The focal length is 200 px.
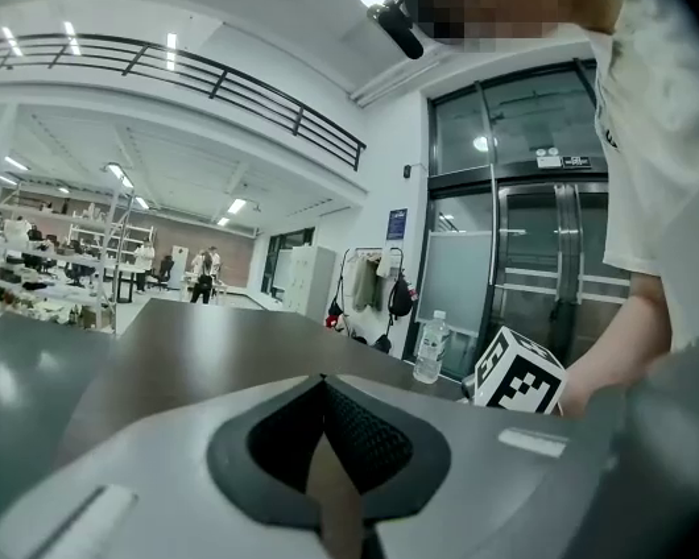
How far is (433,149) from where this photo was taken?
2852 mm

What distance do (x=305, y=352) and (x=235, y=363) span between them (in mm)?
241

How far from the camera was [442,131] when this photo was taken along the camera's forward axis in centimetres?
284.5

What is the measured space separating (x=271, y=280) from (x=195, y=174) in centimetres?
411.0

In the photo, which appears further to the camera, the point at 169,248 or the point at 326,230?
the point at 169,248

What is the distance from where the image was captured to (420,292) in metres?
2.756

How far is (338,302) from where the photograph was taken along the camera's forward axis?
10.744ft

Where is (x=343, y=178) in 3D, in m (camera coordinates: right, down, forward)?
(-0.070, -1.613, 2.986)

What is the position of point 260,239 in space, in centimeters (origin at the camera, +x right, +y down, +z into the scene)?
(-317.7, -146.9, 662.6)

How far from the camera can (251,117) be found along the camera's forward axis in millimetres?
1854

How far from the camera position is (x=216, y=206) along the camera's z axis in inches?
174.82

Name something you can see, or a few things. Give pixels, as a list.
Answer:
- clear plastic water bottle (433, 347)

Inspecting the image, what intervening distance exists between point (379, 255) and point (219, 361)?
2343 mm

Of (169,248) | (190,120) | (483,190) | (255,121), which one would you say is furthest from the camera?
(169,248)

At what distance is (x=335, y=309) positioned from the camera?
2.960 metres

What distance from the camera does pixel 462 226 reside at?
2485 mm

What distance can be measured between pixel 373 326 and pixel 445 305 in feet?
3.251

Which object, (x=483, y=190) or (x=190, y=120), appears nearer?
(x=190, y=120)
